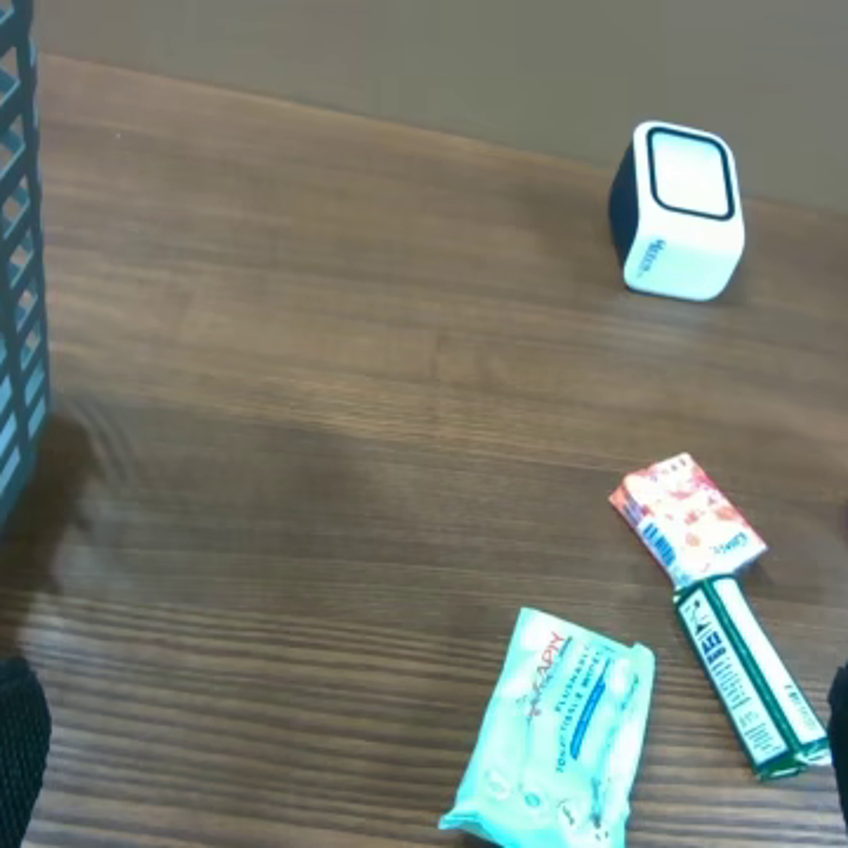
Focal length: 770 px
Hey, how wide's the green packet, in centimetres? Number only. 3.3
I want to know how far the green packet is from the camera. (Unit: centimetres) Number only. 35.6
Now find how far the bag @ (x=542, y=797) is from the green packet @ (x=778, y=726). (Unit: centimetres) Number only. 12.7
